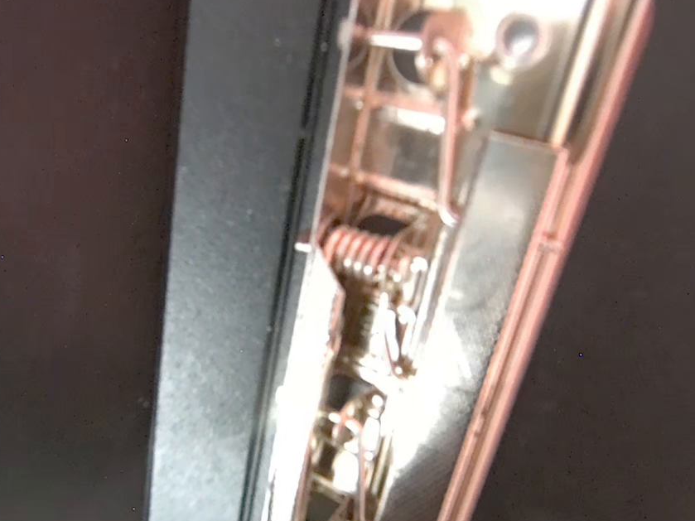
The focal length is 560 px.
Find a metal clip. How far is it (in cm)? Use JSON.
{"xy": [487, 55], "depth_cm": 6.4}
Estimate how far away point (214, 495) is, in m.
0.106
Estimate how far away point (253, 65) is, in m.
0.078
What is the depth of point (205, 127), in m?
0.084
